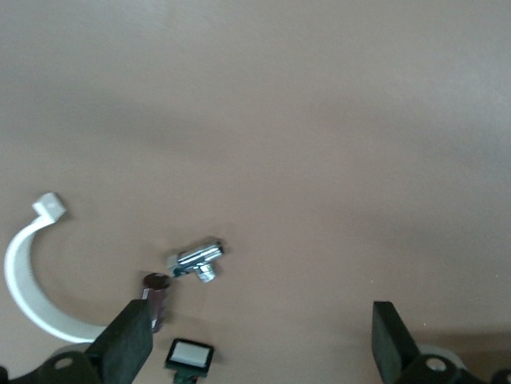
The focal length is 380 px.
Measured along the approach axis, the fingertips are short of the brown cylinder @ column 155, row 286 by 9.0 inches.
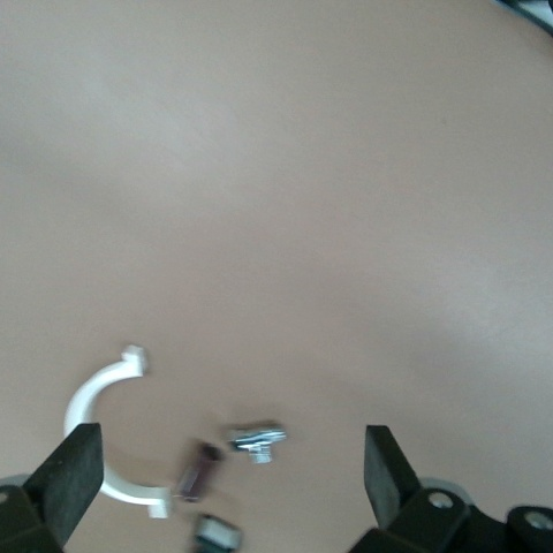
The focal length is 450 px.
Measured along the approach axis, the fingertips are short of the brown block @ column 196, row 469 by 12.2 inches.
